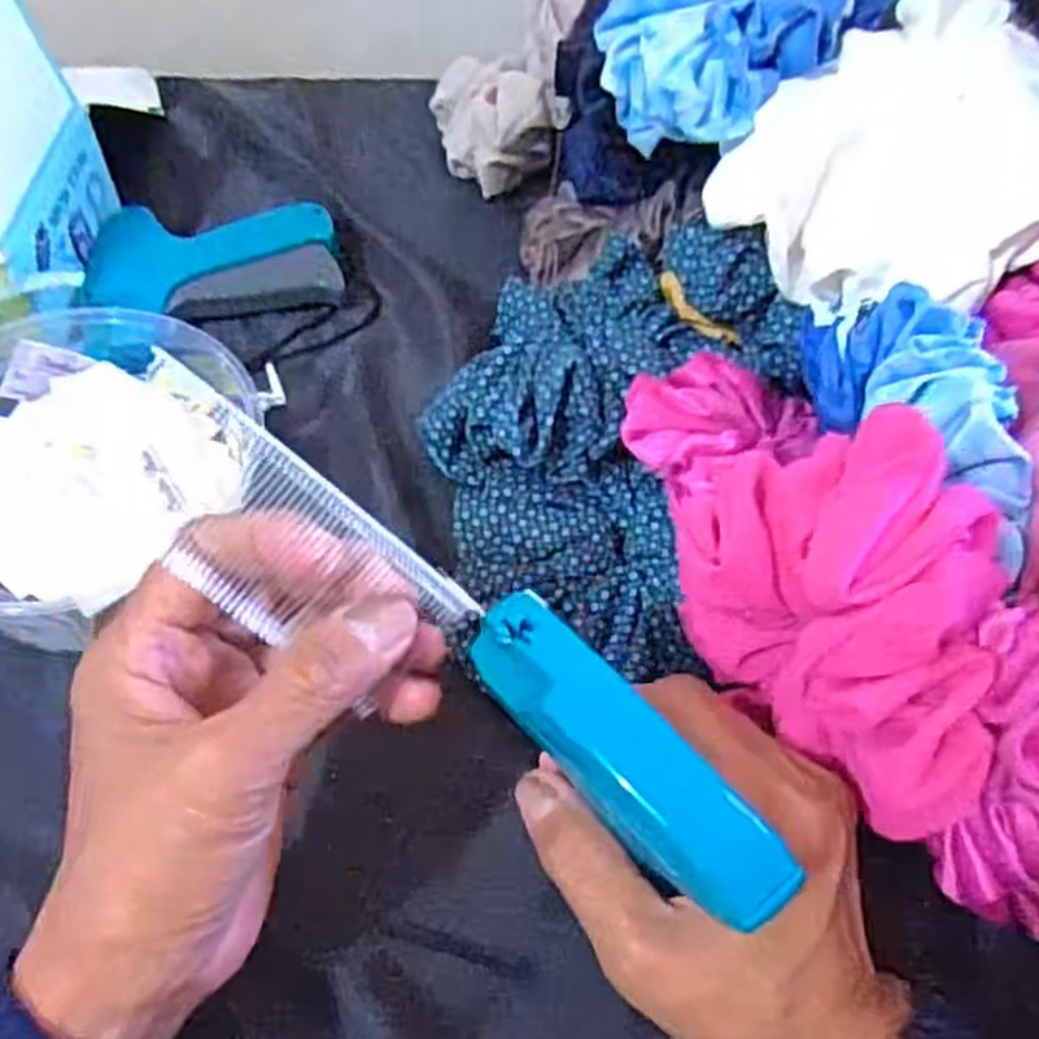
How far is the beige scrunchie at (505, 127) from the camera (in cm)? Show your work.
Endpoints: (497, 60), (496, 197)
True size ≈ 7.3 cm
Apparent size = sqrt((497 - 496)^2 + (197 - 60)^2) = 137 px
Focal length ≈ 970 px
Depth = focal length * true size / apparent size = 970 * 7.3 / 137 = 51.7 cm
